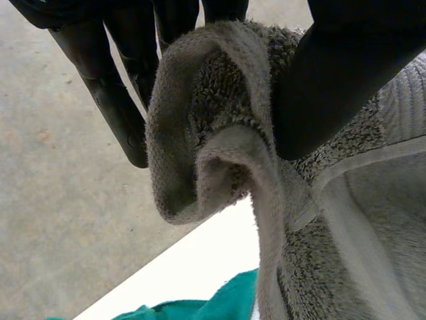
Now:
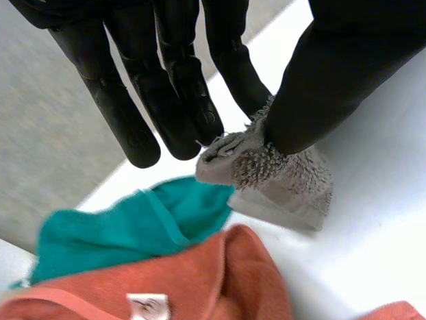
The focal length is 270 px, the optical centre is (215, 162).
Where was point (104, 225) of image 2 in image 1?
out of view
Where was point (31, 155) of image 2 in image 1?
[56, 249]
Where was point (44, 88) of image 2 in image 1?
[86, 189]
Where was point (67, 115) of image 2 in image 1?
[99, 214]
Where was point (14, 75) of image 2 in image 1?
[65, 176]
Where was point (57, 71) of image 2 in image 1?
[101, 175]
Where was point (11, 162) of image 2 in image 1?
[36, 253]
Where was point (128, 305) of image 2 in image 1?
out of view
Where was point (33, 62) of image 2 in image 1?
[83, 166]
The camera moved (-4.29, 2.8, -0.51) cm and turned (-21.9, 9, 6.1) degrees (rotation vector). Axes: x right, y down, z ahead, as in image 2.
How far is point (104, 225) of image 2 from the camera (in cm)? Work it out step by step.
In image 1: out of view, so can't triangulate
Estimated depth ≈ 40.0 cm
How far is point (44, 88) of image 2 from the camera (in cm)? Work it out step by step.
In image 1: (86, 189)
Lens distortion: small
Without the rotation = (86, 189) rotated by (21.9, -9, -6.1) degrees = (23, 99)
Disparity in x = 23 − 44 = -21 px
Pixels from centre = 23 − 215 = -192 px
Depth = (focal length × move right − pixels from centre × move ahead) / disparity = (270 × (-4.29) − (-192) × (-0.51)) / (-21) = (-1158.3 − 97.92) / (-21) = -1256.22 / (-21) = 59.8 cm
